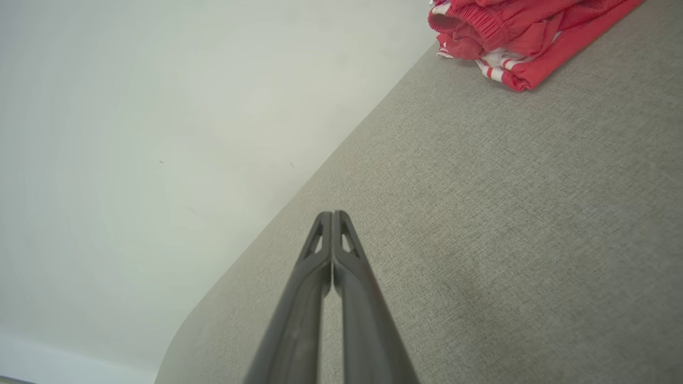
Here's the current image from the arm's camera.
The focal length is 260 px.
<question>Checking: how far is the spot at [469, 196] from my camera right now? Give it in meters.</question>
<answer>approx. 0.194m</answer>
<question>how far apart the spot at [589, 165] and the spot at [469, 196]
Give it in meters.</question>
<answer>approx. 0.070m</answer>
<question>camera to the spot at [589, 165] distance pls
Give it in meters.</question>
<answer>approx. 0.147m</answer>
